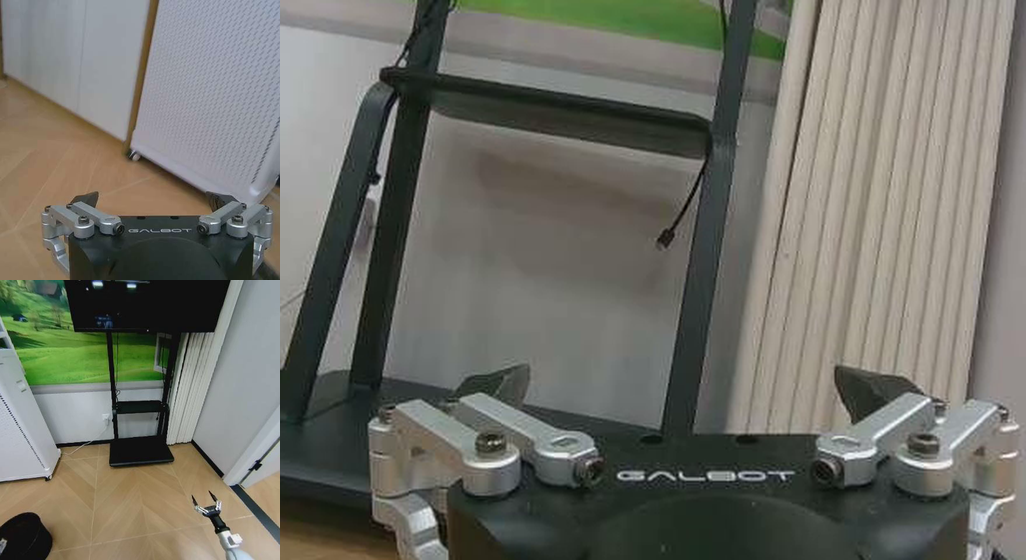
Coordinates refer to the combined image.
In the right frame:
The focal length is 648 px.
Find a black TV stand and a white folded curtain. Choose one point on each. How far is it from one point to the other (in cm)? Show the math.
Black TV stand: pixel (394, 227), depth ≈ 107.3 cm
White folded curtain: pixel (877, 110), depth ≈ 105.5 cm
Offset across the image ≈ 81.9 cm
Depth offset = 107.3 - 105.5 = 1.8 cm
Total distance = √(offset across the image² + depth offset²) = √(81.9² + 1.8²) = 81.9 cm
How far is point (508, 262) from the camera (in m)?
1.20
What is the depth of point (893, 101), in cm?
105.0
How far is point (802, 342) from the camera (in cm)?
104.3
